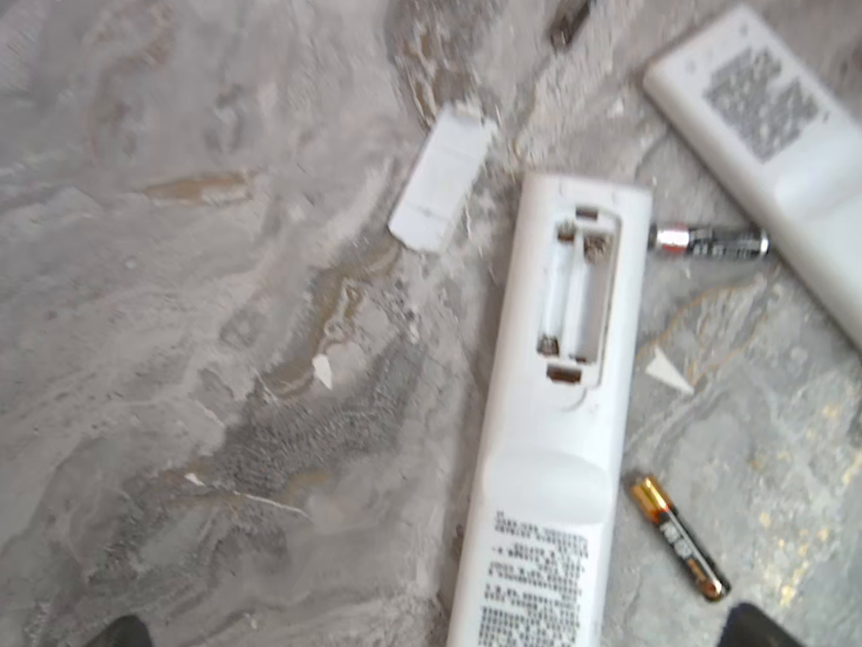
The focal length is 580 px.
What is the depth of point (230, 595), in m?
0.21
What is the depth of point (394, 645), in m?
0.21
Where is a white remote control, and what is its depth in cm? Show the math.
Position in the image: (522, 644)
Opposite edges: (480, 450), (619, 469)
Span in the image = √((619 - 480)² + (469 - 450)²) = 140 px
Real span ≈ 4.8 cm
Depth = focal length · real span / span in the image = 580 · 4.8 / 140 = 19.9 cm
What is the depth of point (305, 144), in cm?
24.9
